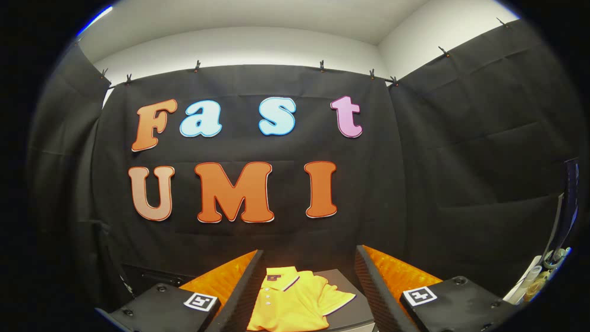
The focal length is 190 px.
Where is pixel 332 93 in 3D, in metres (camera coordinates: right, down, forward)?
(0.225, -0.522, 1.131)

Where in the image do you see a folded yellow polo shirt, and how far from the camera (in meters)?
(292, 302), 0.359 meters

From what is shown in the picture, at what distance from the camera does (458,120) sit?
734 millimetres

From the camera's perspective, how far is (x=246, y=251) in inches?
33.95

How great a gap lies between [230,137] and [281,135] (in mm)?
265

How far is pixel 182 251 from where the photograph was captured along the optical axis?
2.636 feet

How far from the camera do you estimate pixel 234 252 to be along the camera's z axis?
85.0 cm

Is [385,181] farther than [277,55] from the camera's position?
No

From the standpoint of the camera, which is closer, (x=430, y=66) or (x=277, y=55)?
(x=430, y=66)

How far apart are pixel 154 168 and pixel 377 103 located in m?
1.45

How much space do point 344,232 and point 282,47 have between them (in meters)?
1.95

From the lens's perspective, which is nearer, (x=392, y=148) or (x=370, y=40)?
(x=392, y=148)

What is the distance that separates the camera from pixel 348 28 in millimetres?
1741

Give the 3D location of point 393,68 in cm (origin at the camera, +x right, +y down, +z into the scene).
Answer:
(107.3, -127.2, 172.6)

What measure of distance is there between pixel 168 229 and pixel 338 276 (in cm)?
85.3

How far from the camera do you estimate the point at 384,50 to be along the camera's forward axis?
1.81 metres

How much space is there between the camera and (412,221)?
3.260ft

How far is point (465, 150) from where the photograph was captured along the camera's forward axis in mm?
702
